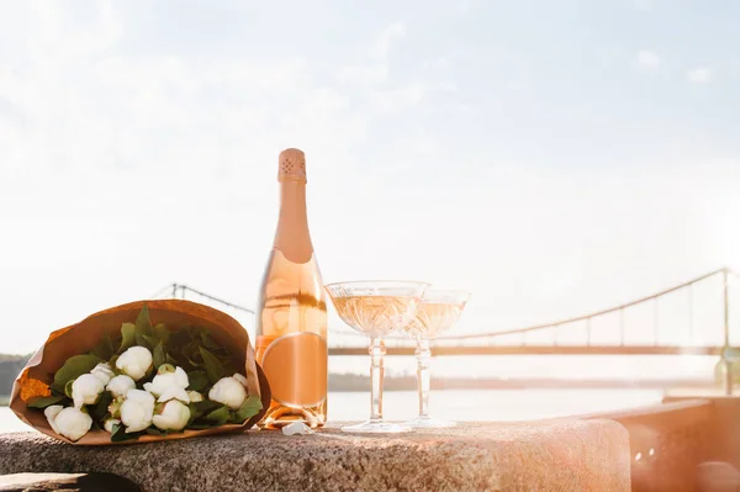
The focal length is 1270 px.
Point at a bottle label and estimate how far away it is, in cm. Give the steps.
Position in the image: (295, 368)
Edge pixels: (279, 338), (315, 405)
Apparent size = √((315 - 279)² + (405 - 338)²) = 76 px
True size ≈ 8.4 cm
Depth = focal length · true size / apparent size = 1270 · 8.4 / 76 = 140.4 cm
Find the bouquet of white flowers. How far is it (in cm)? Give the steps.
Position in the image: (144, 377)
Edge pixels: (14, 390), (255, 365)
Apparent size = √((255 - 14)² + (390 - 365)²) = 242 px
True size ≈ 25.0 cm
Depth = focal length · true size / apparent size = 1270 · 25.0 / 242 = 131.2 cm
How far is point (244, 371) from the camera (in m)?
1.337
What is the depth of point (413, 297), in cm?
132.4
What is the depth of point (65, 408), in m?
1.286
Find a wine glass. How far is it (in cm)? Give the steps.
Position in the image: (376, 324)
Edge pixels: (376, 281), (376, 432)
Apparent size = 432 - 281 = 151 px
True size ≈ 15.7 cm
Depth = focal length · true size / apparent size = 1270 · 15.7 / 151 = 132.0 cm
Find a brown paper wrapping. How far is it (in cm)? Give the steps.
Position in the image: (111, 324)
Edge pixels: (15, 381), (249, 344)
Apparent size = √((249 - 15)² + (381 - 344)²) = 237 px
True size ≈ 25.0 cm
Depth = focal length · true size / apparent size = 1270 · 25.0 / 237 = 134.0 cm
